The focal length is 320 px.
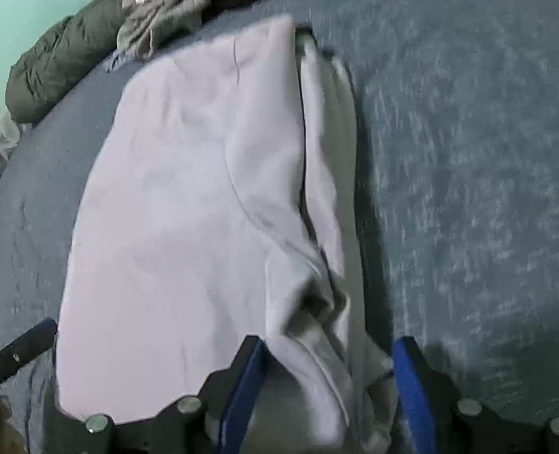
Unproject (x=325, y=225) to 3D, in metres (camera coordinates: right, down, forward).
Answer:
(0.022, -0.001, 0.155)

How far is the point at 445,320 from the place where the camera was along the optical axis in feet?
0.44

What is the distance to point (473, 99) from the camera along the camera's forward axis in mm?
185

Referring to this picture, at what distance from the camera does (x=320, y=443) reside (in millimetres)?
102

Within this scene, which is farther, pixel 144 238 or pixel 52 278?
pixel 52 278

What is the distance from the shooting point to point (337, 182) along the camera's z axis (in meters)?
0.17

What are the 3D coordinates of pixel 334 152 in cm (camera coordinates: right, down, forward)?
(3.0, -4.2, 17.8)

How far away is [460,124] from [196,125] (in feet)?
0.63

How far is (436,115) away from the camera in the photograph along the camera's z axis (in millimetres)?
193

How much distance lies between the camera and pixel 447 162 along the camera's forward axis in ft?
0.57

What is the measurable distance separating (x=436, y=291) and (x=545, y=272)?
2.36 inches

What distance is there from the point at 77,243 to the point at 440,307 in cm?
28.9

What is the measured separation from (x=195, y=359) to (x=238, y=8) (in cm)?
54.1

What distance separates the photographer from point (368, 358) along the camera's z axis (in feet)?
0.43

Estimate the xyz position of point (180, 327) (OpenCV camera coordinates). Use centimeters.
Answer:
(-5.7, 5.4, 16.9)

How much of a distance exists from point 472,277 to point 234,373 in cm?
12.2

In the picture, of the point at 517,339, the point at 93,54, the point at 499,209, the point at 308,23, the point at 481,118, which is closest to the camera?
the point at 517,339

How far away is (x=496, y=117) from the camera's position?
0.17 meters

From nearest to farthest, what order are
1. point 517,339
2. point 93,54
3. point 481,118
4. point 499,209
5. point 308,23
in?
point 517,339 → point 499,209 → point 481,118 → point 308,23 → point 93,54

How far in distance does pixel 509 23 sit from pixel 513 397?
316 mm

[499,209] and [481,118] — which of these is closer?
[499,209]

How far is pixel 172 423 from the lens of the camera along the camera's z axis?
6.8 cm

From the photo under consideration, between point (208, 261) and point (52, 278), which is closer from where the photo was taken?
point (208, 261)
